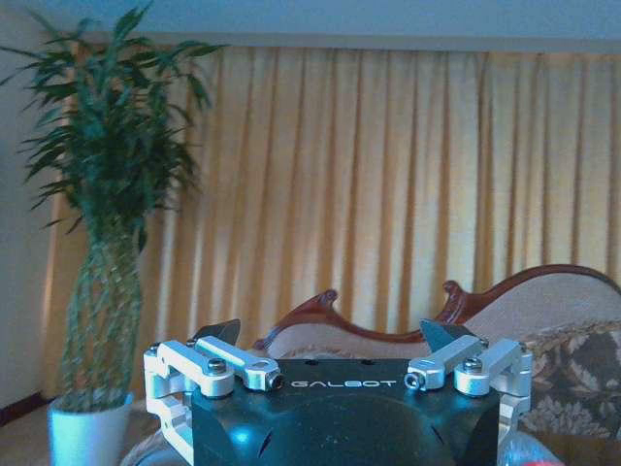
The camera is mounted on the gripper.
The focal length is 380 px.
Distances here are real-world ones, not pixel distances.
The spot at column 204, row 317 and the spot at column 371, row 265 are 1.07 m apart.
From where the picture was taken, the spot at column 204, row 317 is about 2.34 m away.
Checking the spot at column 385, row 26 against the spot at column 202, row 210, the farther from the camera turns out to be the spot at column 202, row 210.
The depth of the spot at column 59, row 325 is 2.37 m.
The spot at column 371, row 265 lies at roughly 2.29 m from the camera.
The straight-line distance between the spot at column 202, row 210 and the spot at column 587, row 228 is 2.32 m.
